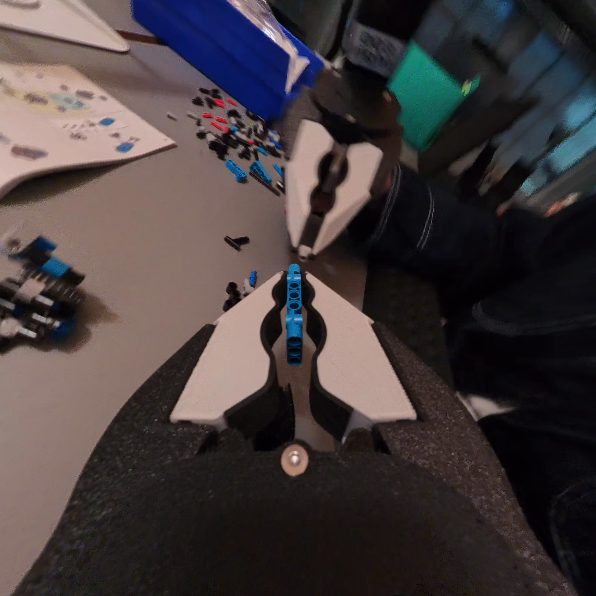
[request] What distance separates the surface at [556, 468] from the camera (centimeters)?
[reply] The surface at [556, 468] sits about 16.2 centimeters away.
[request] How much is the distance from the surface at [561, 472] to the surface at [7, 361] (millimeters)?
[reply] About 322 millimeters apart.
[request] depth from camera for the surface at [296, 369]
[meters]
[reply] It's about 0.198 meters away.
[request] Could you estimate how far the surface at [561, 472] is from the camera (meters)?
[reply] 0.159 meters or so.
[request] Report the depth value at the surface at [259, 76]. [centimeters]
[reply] The camera is 40.1 centimeters from the surface at [259, 76].
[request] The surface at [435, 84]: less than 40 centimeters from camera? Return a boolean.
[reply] false
